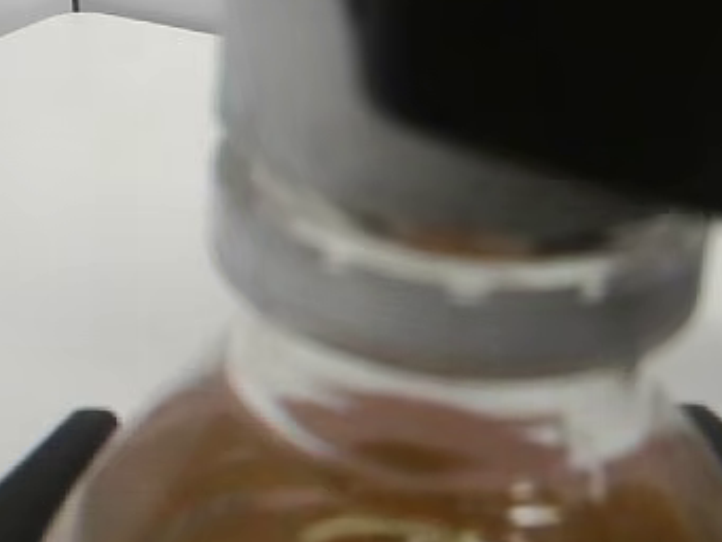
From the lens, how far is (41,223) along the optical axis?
0.43 meters

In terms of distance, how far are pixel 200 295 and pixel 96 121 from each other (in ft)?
0.59

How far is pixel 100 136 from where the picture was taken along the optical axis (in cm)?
50.7

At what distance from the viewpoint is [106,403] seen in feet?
1.08

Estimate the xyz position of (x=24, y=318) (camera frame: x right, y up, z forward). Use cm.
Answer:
(-11.7, -1.6, 36.6)

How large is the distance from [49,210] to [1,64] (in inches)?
7.41

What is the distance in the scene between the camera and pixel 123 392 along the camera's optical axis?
33.3cm

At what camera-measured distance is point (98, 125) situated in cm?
52.0

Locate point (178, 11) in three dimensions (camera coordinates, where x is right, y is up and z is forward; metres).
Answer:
(-0.119, 0.169, 0.669)

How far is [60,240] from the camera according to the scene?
41.6 cm

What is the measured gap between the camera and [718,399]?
1.149ft

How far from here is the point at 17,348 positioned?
1.152 feet

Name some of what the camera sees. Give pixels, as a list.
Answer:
- cap [301, 26]
